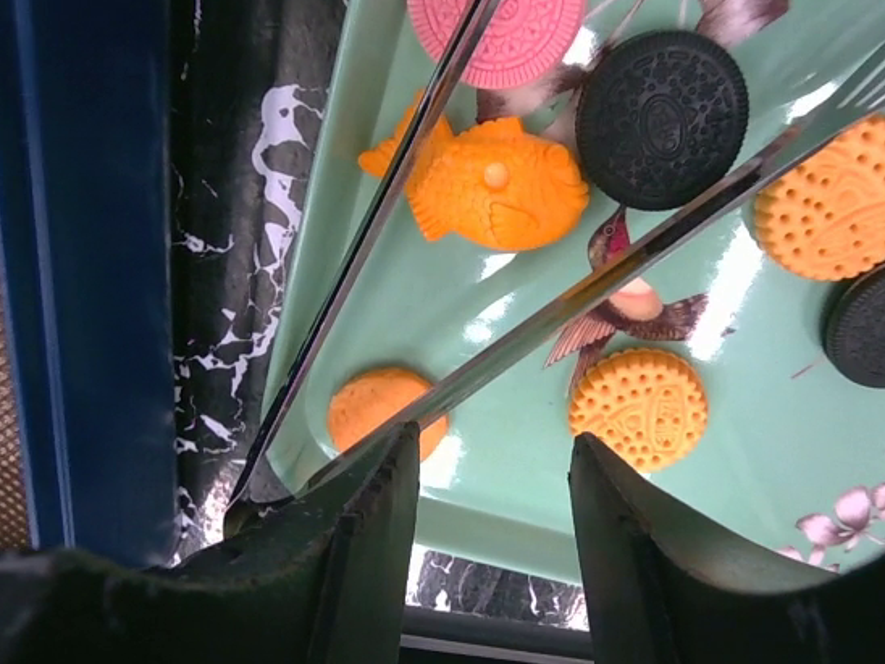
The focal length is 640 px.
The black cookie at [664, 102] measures 1.8 inches across.
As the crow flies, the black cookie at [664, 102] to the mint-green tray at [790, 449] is 5.6 inches.
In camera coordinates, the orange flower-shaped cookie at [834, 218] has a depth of 7.1 inches.
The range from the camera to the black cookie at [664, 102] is 6.5 inches.
